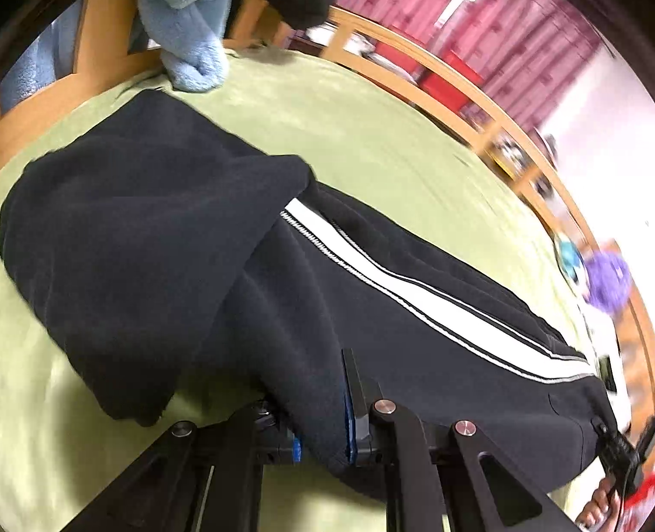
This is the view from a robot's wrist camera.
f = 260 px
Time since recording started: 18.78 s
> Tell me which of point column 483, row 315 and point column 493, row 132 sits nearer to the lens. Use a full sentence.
In the depth comparison of point column 483, row 315 and point column 493, row 132, the closer one is point column 483, row 315.
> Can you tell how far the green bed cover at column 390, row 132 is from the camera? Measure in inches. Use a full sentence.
In camera coordinates, the green bed cover at column 390, row 132 has a depth of 21 inches.
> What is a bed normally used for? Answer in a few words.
Sleeping or resting on.
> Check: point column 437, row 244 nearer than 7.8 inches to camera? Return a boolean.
false
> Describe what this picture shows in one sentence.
Black gripper jaws reach toward a black garment with a white stripe lying on a light green sheet on a bed with a wooden rail.
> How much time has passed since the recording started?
18.78 s have passed since the recording started.
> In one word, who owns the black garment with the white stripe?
Unknown
